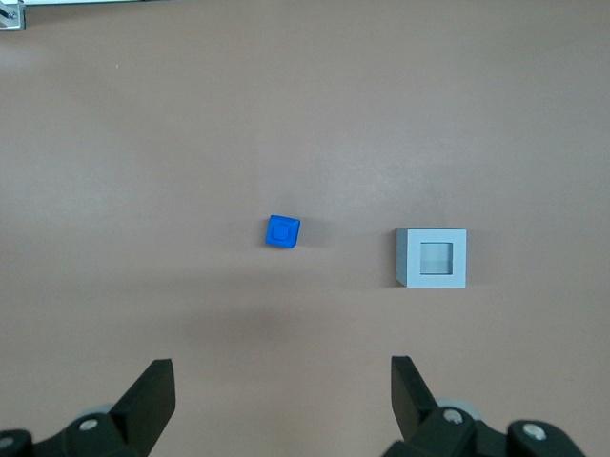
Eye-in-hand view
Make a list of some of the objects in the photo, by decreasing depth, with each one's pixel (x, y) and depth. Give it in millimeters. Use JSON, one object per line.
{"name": "light blue square box", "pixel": [425, 257], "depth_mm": 578}
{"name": "blue cube", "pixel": [282, 231], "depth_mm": 570}

